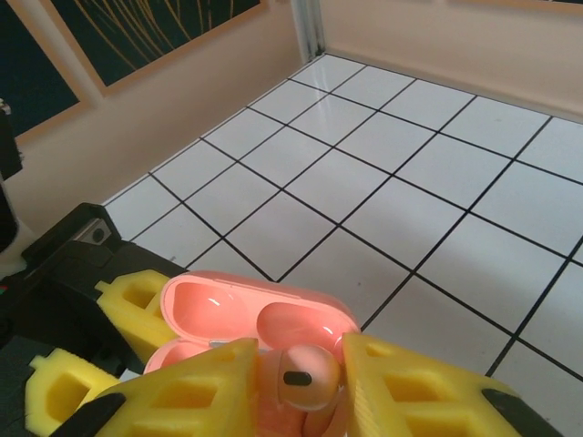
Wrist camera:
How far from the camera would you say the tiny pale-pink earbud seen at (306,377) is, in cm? 8 centimeters
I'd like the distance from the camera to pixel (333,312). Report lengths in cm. 9 centimeters
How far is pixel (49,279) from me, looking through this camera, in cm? 12 centimeters
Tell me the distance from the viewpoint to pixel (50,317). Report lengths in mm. 125 millimeters
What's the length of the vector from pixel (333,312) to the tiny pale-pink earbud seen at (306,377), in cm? 2 centimeters
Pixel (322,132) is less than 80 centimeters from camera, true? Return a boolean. true
